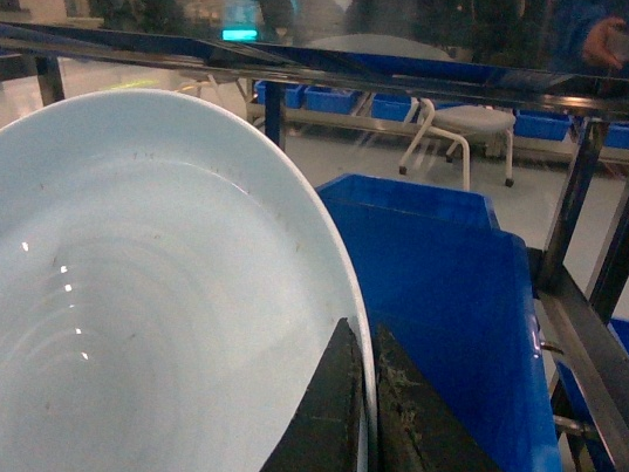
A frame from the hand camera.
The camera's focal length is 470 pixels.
Find the distance between the spot at (62,164) and the camera. Tell me briefly.
From where the picture was taken, the spot at (62,164) is about 0.143m away.
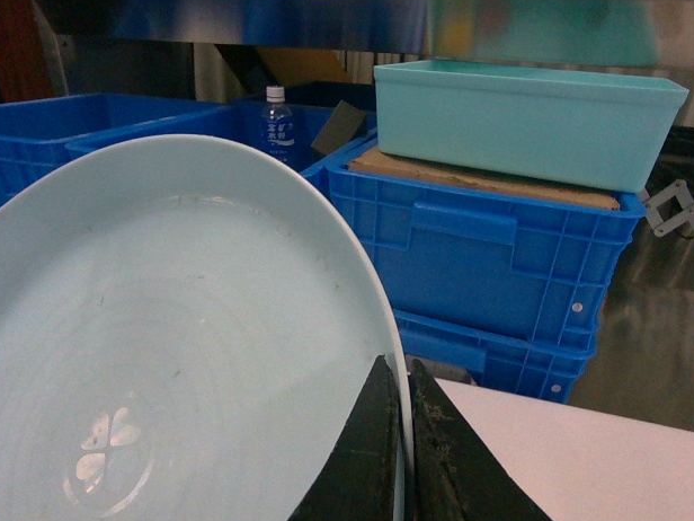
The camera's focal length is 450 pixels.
Find the distance between the spot at (260,479) and the camera. Tell me briefly.
From where the picture was taken, the spot at (260,479) is about 0.107m away.
